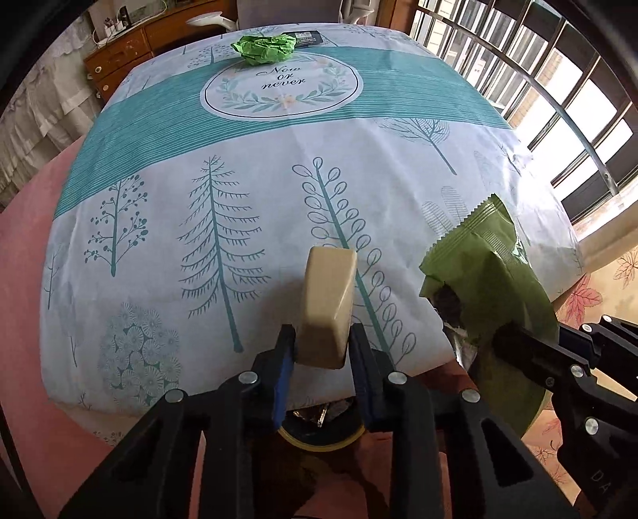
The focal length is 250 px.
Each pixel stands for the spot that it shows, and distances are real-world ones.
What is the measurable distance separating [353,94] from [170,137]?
206 millimetres

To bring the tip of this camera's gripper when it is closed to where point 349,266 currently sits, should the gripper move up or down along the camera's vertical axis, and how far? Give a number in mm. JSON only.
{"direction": "up", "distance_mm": 36}

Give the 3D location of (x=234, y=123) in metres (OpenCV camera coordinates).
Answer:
(-0.082, -0.144, 0.201)

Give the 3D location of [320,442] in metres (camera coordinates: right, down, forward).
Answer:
(0.007, 0.420, 0.493)

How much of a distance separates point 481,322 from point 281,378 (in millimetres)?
91

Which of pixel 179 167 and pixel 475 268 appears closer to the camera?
pixel 475 268

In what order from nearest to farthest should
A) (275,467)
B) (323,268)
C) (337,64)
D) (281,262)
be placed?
(323,268) < (281,262) < (337,64) < (275,467)

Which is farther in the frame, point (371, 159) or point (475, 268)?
point (371, 159)

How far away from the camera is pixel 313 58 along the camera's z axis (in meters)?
0.258

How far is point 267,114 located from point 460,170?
19.9 cm

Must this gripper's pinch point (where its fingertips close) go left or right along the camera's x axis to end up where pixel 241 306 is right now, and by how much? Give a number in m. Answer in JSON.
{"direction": "left", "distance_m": 0.047}

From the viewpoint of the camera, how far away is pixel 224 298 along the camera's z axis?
0.487 feet

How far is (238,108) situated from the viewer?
20.9 centimetres

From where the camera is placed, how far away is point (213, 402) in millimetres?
67

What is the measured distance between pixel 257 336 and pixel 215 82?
0.316 metres

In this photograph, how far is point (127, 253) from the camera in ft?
0.505

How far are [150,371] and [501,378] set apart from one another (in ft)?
0.686

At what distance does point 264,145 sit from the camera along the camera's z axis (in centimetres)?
19.1

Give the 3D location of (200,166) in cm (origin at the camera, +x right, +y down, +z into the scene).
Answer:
(-10.2, -9.0, 18.2)

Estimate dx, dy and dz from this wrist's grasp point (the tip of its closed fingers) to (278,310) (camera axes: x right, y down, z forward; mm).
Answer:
(-24, -10, 17)

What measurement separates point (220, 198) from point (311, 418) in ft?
2.123

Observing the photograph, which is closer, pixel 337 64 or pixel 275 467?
pixel 337 64

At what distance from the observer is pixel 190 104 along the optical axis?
215mm

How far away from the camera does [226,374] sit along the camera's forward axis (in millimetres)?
134

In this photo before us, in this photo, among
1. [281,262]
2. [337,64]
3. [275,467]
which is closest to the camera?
[281,262]

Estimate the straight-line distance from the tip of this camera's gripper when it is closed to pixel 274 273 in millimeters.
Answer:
49

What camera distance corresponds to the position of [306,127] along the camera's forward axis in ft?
0.657
